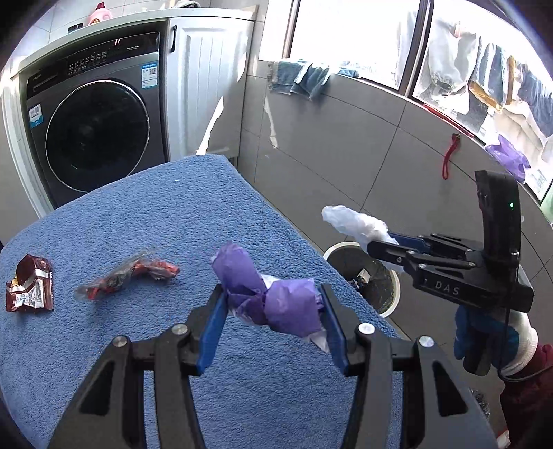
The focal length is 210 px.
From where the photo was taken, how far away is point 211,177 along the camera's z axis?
0.363 metres

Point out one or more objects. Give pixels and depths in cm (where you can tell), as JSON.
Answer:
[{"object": "crumpled purple plastic bag", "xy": [270, 297], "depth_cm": 10.2}, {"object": "clear red-printed wrapper", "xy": [128, 275]}, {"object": "brown wrapper", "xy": [29, 288]}, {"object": "blue towel-covered table", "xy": [145, 214], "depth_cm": 28.0}]

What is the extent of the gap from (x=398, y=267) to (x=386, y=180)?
499 millimetres

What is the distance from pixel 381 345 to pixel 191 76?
3.314 feet

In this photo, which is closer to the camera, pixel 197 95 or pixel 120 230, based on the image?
pixel 120 230

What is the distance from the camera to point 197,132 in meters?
0.894

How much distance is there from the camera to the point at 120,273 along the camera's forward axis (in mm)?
182

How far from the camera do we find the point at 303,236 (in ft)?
3.178

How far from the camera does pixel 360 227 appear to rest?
0.568ft

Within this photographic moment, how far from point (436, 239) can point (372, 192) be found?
485 millimetres

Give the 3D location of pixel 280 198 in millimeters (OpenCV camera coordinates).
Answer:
(35, -163, 1011)

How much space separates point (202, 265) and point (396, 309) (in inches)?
29.63

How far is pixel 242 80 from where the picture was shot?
2.717 ft

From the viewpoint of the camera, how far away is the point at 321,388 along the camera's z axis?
0.162m

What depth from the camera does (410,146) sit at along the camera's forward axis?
17.63 inches

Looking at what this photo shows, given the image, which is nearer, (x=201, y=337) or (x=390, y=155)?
(x=201, y=337)

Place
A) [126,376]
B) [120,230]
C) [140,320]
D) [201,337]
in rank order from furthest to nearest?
[120,230] → [140,320] → [201,337] → [126,376]

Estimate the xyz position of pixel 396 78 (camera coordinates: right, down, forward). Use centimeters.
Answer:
(40.9, -51.3, 47.5)
